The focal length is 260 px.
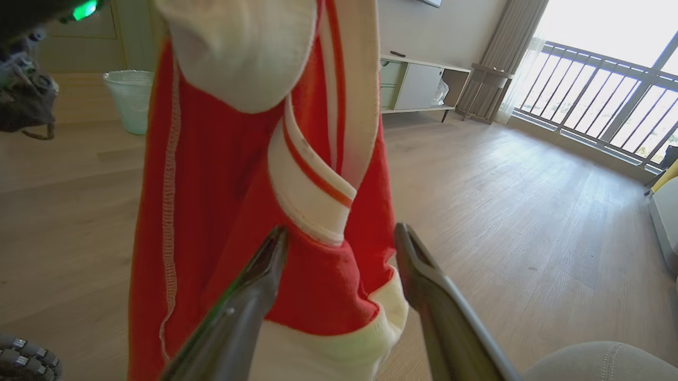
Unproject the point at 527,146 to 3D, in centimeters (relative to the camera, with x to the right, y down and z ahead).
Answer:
(179.5, -41.3, 246.4)

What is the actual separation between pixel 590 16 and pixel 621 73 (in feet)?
2.079

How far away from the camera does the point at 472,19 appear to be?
97.74 inches

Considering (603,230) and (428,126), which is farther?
(428,126)

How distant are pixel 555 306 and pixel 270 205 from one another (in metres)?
1.121

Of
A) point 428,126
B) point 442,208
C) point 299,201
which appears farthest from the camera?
point 428,126

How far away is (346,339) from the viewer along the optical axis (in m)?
0.130

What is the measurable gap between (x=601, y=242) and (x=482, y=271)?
0.865m

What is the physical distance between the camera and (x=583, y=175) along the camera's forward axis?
209.4 cm

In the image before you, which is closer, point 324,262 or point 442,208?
point 324,262

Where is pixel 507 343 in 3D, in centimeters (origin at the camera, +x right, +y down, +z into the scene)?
(46.3, 42.0, 70.6)

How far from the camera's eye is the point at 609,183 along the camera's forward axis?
6.801 feet

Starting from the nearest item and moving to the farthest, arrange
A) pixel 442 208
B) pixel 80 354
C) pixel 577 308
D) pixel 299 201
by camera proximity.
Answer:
1. pixel 299 201
2. pixel 80 354
3. pixel 577 308
4. pixel 442 208

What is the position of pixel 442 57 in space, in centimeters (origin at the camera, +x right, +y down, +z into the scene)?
(99.8, -128.0, 251.4)

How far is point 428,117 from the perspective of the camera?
2.572 metres

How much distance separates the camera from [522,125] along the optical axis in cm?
298.1

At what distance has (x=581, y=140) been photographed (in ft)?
8.749

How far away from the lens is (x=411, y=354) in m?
0.632

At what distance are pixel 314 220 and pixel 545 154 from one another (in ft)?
9.712

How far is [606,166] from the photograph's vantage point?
98.78 inches

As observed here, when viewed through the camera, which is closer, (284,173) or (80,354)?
(284,173)

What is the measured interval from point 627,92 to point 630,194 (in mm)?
1198

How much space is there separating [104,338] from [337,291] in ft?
2.422
